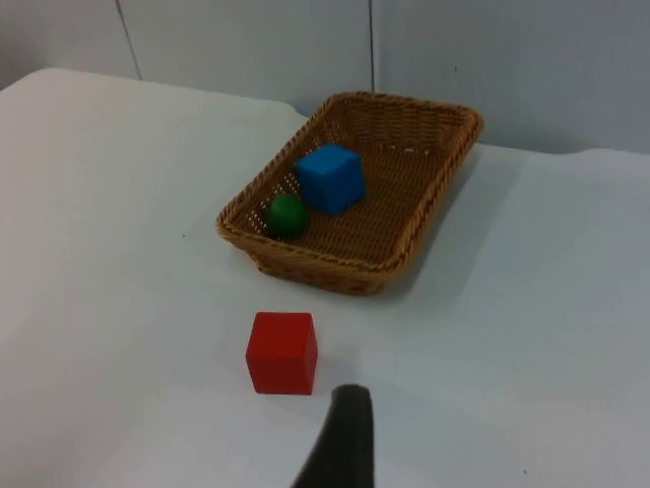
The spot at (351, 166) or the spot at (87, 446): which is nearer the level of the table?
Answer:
It's the spot at (87, 446).
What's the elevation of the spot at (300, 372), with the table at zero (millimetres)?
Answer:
It's 33mm up.
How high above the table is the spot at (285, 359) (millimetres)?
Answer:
It's 50mm up.
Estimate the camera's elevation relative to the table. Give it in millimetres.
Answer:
The camera is at 414mm.
